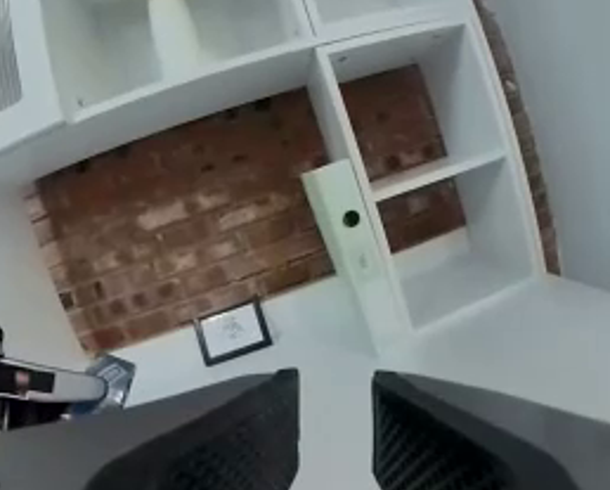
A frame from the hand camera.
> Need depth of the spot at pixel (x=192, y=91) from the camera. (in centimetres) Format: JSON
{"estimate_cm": 54.6}
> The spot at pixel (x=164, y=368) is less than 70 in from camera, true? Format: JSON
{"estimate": true}
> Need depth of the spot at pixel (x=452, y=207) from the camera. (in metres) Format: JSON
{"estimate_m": 0.888}
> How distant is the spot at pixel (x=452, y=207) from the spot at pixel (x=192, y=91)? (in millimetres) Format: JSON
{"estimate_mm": 691}
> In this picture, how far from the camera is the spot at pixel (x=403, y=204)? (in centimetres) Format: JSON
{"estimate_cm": 87.8}
